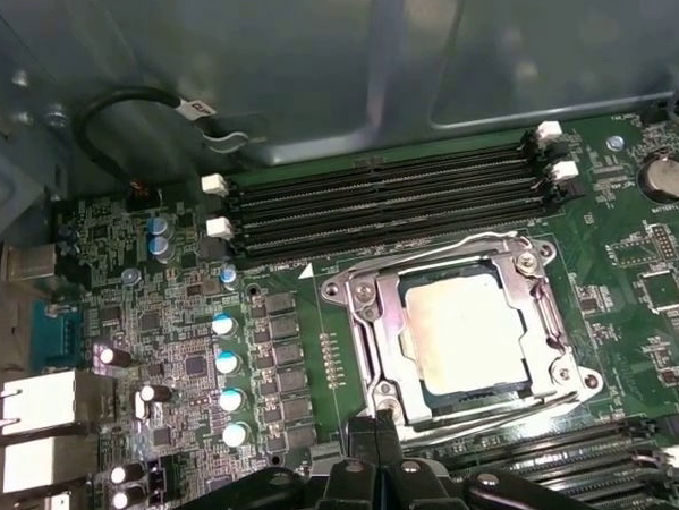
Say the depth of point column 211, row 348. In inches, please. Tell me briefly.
The camera sees point column 211, row 348 at a depth of 7.1 in.
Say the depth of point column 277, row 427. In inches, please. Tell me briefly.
The camera sees point column 277, row 427 at a depth of 6.6 in.
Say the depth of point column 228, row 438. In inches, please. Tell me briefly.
The camera sees point column 228, row 438 at a depth of 6.3 in.
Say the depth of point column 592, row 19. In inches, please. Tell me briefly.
The camera sees point column 592, row 19 at a depth of 6.3 in.
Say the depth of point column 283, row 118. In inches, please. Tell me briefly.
The camera sees point column 283, row 118 at a depth of 7.3 in.
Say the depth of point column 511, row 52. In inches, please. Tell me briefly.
The camera sees point column 511, row 52 at a depth of 6.6 in.
